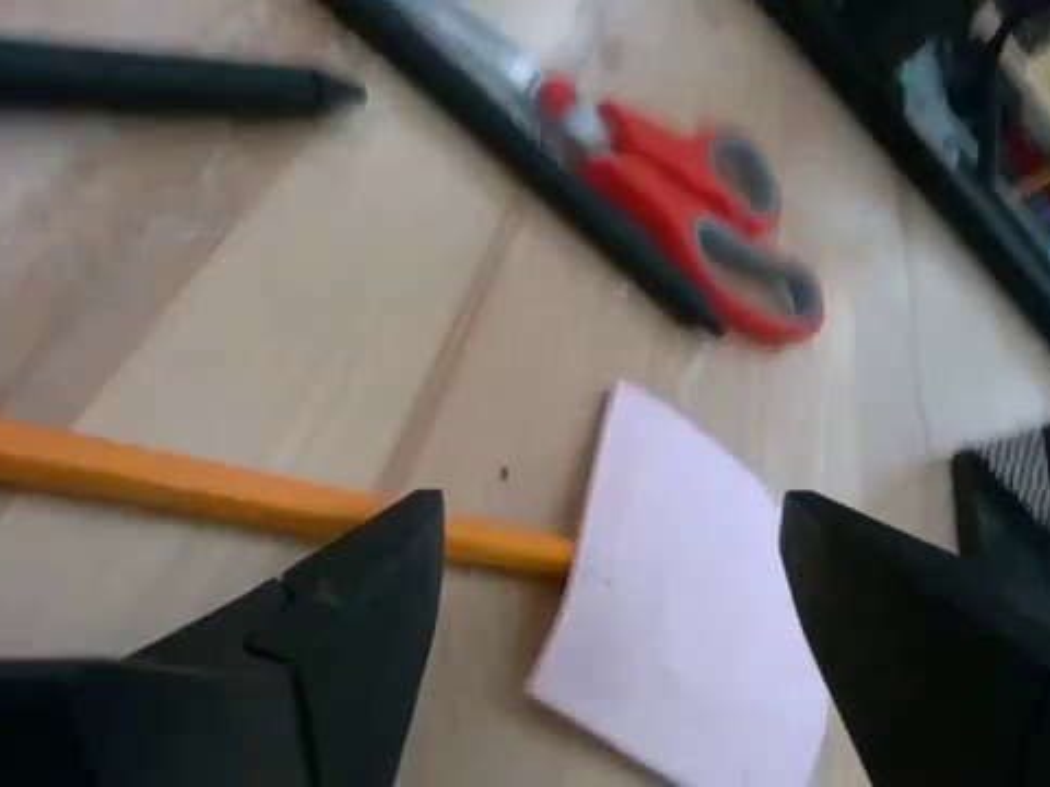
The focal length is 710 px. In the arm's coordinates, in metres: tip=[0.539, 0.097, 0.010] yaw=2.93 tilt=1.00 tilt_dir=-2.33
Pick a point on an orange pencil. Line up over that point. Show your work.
Orange pencil: pixel (169, 482)
Where the gripper would land: (537, 538)
Gap right in the picture ≈ -0.060 m
Gap up in the picture ≈ -0.003 m
Picture right, in the arm's axes = (cos(yaw), sin(yaw)) = (cos(2.93), sin(2.93)) = (-0.978, 0.210)
Picture up, in the arm's axes = (-sin(yaw), cos(yaw)) = (-0.210, -0.978)
Move = gap right × picture right + gap up × picture up = -0.060 × (-0.978, 0.210) + (-0.003) × (-0.210, -0.978) = (0.059, -0.010) m
Goal = tip + move = (0.539, 0.097) + (0.059, -0.010) = (0.598, 0.087) m
Length of the move = √(0.059² + (-0.010)²) = 0.060 m
Already lined up (within 0.02 m)? 0.060 ≥ 0.02, so no
